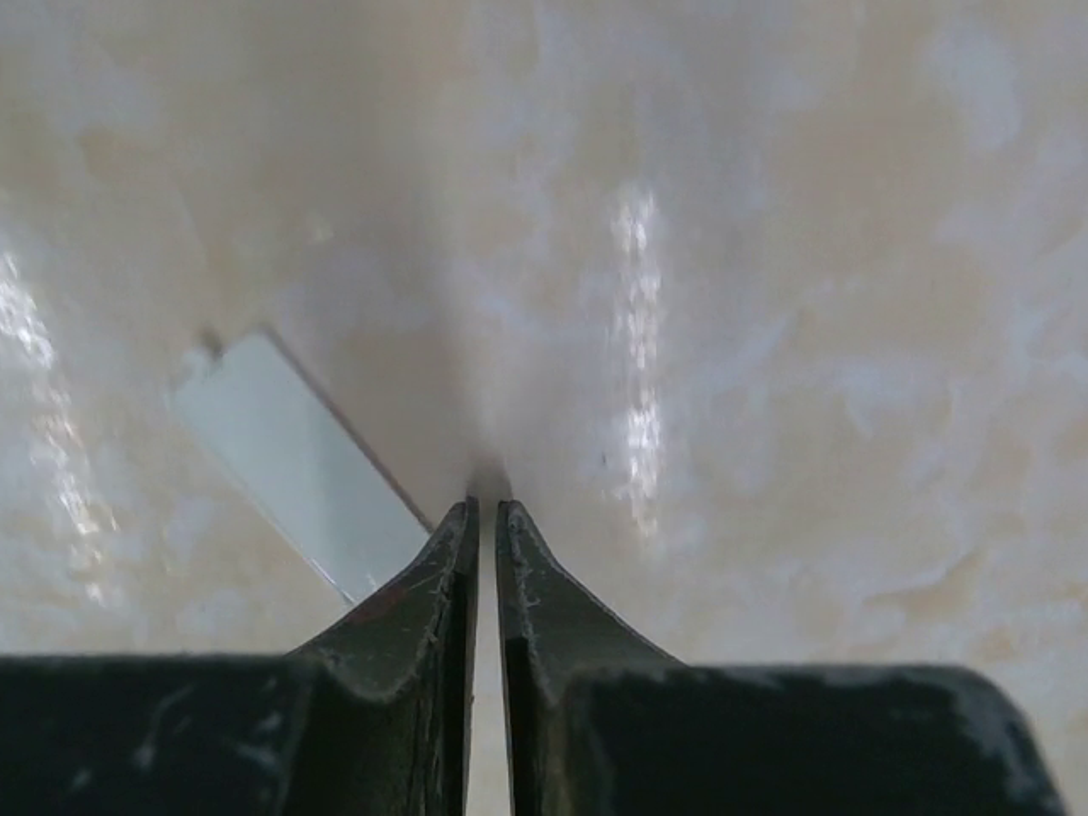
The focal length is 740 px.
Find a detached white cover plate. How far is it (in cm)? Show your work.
Pixel: (249, 407)
Opposite edges: (255, 502), (344, 428)
Size in pixels = √((344 - 255)² + (502 - 428)²) = 116 px
True size ≈ 2.4 cm
Depth = focal length · true size / size in pixels = 740 · 2.4 / 116 = 15.3 cm
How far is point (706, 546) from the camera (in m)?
0.159
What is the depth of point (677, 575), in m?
0.161
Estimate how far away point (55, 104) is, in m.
0.120
